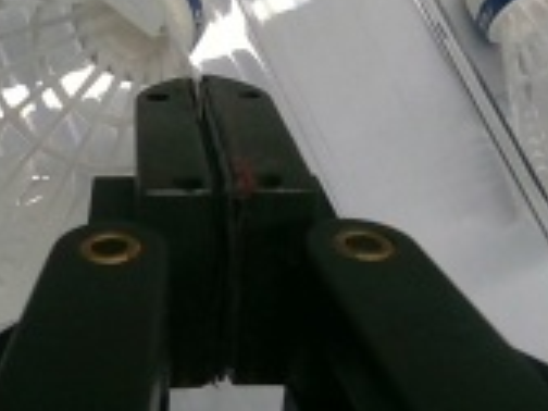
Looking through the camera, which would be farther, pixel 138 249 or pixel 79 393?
pixel 138 249

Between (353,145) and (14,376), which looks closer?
(14,376)

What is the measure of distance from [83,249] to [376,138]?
15.0cm

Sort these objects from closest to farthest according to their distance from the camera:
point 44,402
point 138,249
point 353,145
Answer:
point 44,402
point 138,249
point 353,145

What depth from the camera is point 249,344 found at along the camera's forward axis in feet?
0.29

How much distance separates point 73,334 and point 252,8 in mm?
166

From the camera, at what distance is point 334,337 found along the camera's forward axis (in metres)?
0.07

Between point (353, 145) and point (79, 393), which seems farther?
point (353, 145)

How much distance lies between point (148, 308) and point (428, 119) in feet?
0.55

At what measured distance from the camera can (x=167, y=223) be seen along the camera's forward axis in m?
0.09

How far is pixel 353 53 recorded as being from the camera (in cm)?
22.0

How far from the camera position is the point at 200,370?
89 mm

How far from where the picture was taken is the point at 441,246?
0.701ft

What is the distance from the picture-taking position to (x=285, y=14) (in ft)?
0.71

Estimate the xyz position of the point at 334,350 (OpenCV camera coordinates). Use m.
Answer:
(0.006, 0.015, 0.074)

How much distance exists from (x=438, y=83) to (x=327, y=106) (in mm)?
38

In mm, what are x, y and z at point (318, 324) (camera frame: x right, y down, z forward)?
(4, 13, 78)

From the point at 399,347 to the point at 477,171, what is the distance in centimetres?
16.6

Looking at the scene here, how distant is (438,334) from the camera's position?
0.07 metres

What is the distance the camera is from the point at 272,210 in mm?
86

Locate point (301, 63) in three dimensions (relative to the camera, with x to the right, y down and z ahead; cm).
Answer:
(0.8, -4.2, 21.4)

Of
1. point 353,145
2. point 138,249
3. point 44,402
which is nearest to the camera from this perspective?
point 44,402

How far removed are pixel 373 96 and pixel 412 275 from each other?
148 mm
